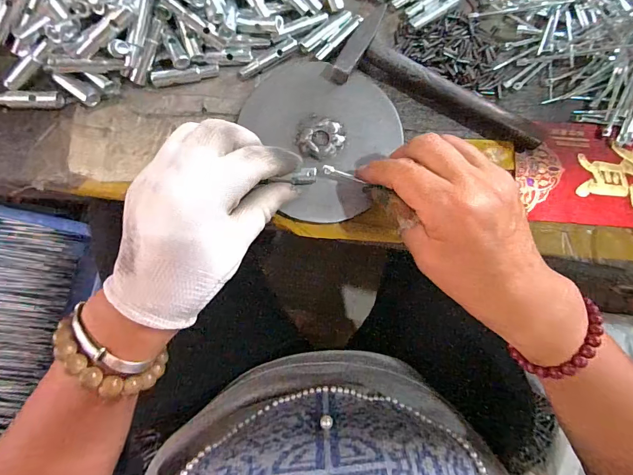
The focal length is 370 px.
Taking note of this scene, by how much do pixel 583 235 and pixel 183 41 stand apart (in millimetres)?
353

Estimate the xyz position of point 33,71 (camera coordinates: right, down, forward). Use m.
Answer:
(-0.212, -0.126, 0.279)

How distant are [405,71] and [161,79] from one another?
0.19 metres

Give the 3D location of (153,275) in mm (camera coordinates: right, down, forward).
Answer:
(-95, 21, 225)

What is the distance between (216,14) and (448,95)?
7.30 inches

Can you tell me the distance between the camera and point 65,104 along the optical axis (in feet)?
0.93

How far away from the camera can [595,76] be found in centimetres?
29.5

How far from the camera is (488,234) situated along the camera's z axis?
20.6cm

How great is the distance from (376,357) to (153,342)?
0.26m

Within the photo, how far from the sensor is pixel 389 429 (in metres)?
0.29

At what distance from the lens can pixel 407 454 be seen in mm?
264

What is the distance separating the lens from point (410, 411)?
0.32 m

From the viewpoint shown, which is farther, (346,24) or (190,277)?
(346,24)

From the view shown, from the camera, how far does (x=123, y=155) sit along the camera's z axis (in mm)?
283

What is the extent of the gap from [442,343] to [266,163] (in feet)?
1.46

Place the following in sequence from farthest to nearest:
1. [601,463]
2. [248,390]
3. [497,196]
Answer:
[248,390] > [601,463] > [497,196]

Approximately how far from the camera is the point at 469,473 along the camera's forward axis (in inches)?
10.17

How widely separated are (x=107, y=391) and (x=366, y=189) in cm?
20.8

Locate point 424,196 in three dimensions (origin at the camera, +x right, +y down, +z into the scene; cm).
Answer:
(6.4, -2.5, 21.4)

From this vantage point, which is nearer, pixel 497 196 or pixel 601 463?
pixel 497 196

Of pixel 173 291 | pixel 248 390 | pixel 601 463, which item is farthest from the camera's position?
pixel 248 390

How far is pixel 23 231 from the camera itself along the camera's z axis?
55.3 centimetres

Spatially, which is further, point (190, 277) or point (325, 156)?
point (325, 156)
